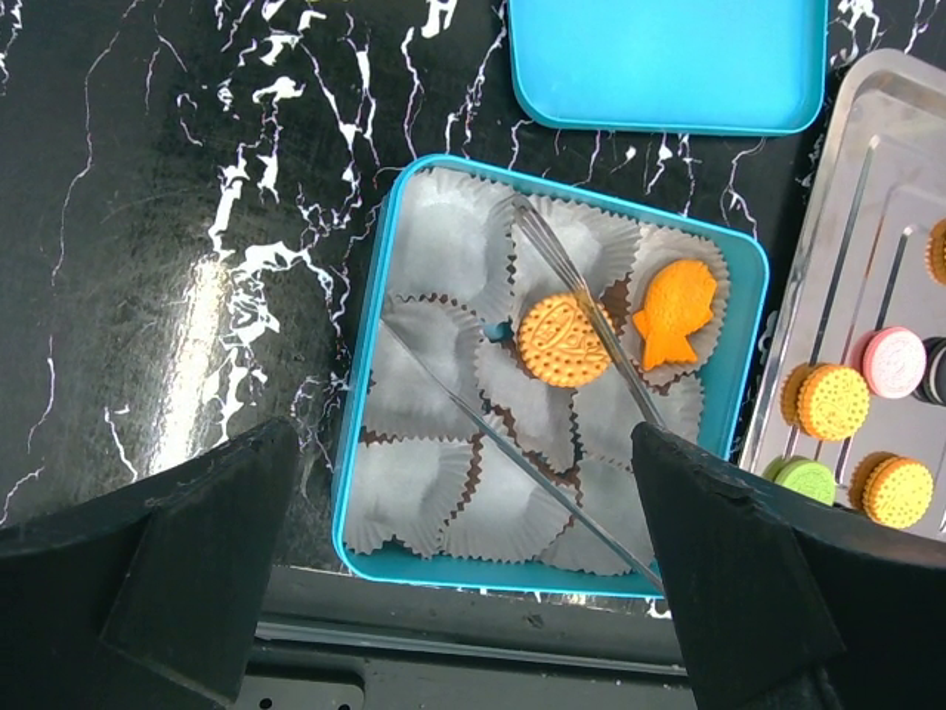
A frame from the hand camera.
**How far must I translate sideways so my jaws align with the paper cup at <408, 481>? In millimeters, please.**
Left by 30 mm.

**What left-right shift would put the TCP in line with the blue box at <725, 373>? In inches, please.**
Right by 5.0 in.

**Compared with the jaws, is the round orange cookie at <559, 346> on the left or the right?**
Right.

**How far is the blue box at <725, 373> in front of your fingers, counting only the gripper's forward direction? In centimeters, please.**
Around 10.2 cm.

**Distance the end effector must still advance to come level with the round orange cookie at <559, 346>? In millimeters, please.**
Around 108 mm.

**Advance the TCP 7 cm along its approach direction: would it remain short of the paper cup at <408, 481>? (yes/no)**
No.

